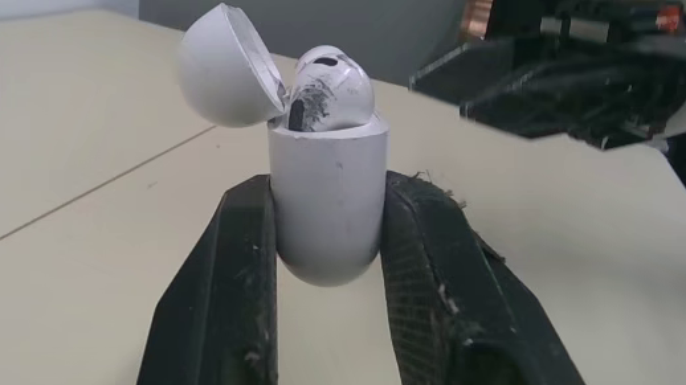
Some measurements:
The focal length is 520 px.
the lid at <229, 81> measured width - 1.6 cm
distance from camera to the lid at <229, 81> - 8.7 cm
